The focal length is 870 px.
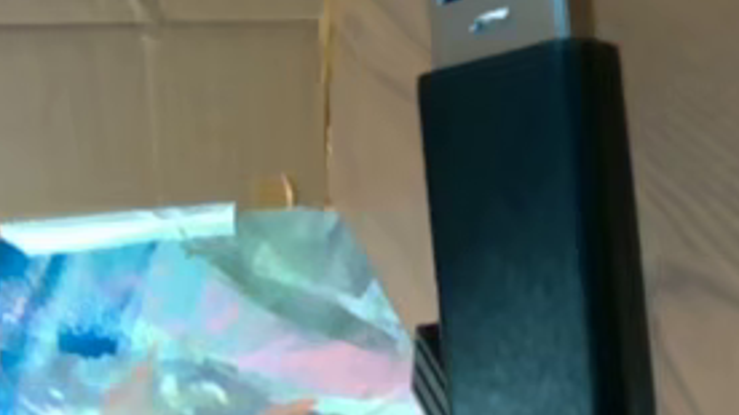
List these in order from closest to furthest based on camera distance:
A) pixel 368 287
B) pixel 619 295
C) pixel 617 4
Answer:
1. pixel 619 295
2. pixel 617 4
3. pixel 368 287

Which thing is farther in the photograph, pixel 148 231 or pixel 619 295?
pixel 148 231

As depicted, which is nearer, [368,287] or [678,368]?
[678,368]

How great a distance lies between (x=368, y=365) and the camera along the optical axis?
3.773 feet

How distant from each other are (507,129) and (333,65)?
84.5 cm

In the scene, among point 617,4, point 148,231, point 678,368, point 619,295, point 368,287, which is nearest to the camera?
point 619,295

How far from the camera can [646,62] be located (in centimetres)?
36.6

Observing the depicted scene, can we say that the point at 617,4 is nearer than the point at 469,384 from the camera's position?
No

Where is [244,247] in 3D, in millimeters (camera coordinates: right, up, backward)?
(-137, -46, -1026)

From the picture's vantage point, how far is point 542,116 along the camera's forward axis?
3.26 inches

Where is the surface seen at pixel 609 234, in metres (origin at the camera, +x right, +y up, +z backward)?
(0.023, -0.003, -0.081)

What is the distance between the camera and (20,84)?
0.869 m

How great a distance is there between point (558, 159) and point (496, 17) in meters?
0.016

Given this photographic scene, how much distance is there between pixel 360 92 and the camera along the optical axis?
0.823 metres

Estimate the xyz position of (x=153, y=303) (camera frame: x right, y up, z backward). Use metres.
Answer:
(-0.239, -0.110, -1.027)

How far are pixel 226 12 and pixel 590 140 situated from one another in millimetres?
835

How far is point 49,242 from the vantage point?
958 millimetres

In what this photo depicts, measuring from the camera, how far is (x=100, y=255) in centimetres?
98.3

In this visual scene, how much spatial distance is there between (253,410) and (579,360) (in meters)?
1.094

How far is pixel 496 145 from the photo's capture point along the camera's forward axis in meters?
0.087

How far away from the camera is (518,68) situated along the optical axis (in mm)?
84

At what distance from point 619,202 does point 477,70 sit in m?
0.020

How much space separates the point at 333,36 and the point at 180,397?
48.8cm
